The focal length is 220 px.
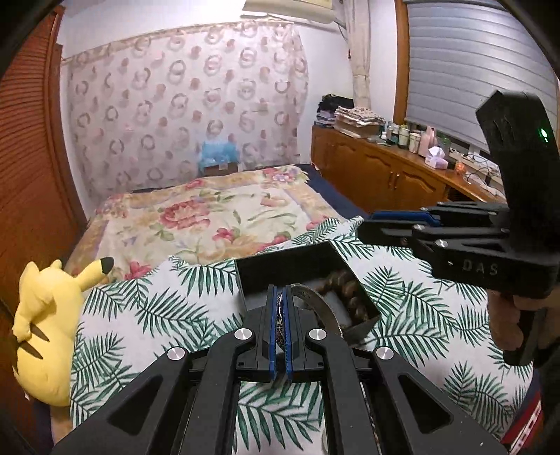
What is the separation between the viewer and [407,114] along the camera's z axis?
1.42 meters

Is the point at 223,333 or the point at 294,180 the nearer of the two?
the point at 223,333

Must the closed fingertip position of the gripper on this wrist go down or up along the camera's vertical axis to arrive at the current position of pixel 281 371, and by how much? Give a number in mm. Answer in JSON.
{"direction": "down", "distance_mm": 107}

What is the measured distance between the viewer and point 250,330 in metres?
0.08

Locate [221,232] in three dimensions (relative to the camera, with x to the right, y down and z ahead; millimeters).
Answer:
(-243, -24, 869)

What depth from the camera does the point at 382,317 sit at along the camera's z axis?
0.25 meters

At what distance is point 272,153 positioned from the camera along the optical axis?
2.02 metres

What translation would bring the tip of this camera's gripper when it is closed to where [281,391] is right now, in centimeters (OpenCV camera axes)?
(0.2, 12.3, 5.0)

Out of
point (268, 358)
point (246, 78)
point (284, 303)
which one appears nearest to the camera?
point (268, 358)

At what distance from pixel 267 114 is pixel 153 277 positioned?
194.2 centimetres

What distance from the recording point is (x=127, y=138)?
4.591ft

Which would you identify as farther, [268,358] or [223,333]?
[223,333]

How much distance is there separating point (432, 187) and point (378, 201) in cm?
48.5

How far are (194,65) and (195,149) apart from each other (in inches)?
31.90

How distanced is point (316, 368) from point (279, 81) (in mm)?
2166

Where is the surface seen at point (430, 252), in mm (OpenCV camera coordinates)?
(77, 7, 91)

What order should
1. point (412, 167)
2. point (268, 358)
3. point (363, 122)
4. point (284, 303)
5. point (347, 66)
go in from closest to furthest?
point (268, 358) → point (284, 303) → point (412, 167) → point (363, 122) → point (347, 66)

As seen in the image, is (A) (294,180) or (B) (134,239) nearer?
(B) (134,239)

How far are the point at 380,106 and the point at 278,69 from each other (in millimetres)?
1015

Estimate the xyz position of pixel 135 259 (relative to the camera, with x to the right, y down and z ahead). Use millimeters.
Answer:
(-565, 83, 703)

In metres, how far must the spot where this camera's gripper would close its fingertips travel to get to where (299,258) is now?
0.15

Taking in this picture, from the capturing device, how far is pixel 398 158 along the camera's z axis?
121.5 centimetres

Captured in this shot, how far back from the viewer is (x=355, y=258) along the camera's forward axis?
0.34m

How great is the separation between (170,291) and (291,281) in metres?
0.17

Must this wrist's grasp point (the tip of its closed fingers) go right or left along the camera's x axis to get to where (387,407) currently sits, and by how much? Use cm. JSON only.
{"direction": "right", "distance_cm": 3.3}

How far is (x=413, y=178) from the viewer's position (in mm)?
1141

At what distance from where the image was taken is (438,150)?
3.311 feet
